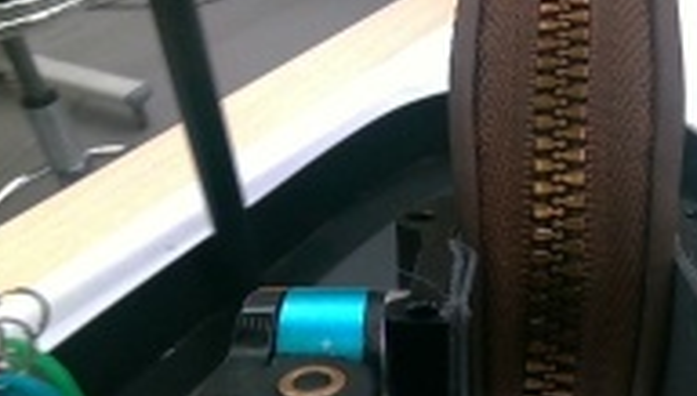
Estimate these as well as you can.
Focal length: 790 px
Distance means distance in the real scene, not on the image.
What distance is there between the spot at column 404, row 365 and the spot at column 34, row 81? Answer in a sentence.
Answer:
The distance is about 113.5 centimeters.
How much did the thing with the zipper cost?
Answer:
Can't tell from the photo
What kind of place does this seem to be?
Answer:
Indoors, at a light wood-topped table
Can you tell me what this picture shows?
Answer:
A close-up of a brown strip with a brass-coloured zipper beside a shiny blue cylinder and black parts, with a pale table edge and a grey floor behind.
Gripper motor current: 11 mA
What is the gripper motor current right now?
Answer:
The gripper motor current is 11 mA.
